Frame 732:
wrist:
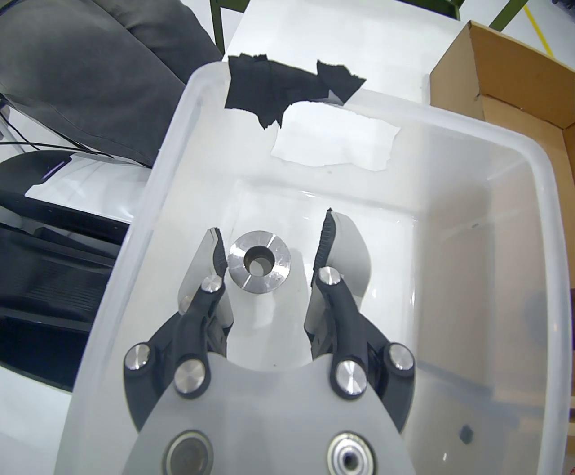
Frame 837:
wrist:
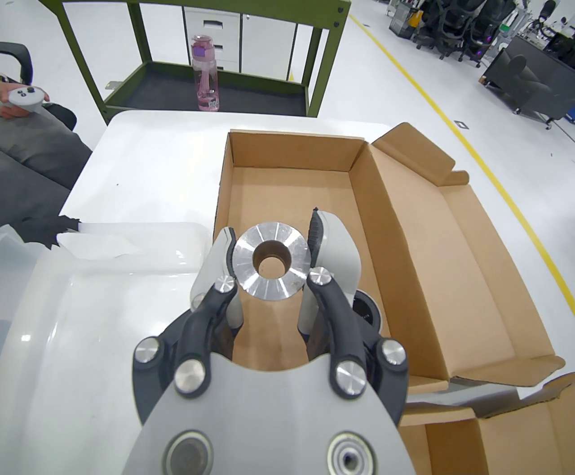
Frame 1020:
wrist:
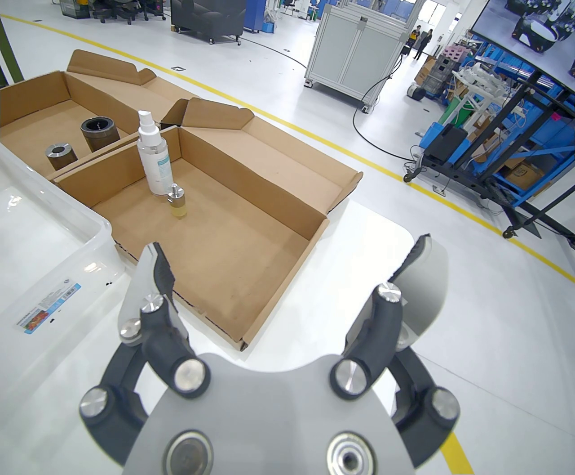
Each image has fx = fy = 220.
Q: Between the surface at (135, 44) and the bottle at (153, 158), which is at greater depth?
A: The surface at (135, 44).
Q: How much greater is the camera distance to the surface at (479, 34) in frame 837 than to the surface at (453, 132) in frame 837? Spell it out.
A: Ninety-five centimetres.
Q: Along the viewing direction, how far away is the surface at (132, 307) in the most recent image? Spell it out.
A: Eight centimetres.
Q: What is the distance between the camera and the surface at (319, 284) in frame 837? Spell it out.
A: Nine centimetres.
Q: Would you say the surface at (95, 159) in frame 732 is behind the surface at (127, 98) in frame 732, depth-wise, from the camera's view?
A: Yes.
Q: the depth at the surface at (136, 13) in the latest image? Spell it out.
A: Three hundred eighteen centimetres.
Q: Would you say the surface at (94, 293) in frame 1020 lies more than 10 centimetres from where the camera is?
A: Yes.
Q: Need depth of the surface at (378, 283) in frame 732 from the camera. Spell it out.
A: Eighteen centimetres.
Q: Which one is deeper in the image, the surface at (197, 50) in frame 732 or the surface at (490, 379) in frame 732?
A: The surface at (197, 50) in frame 732.
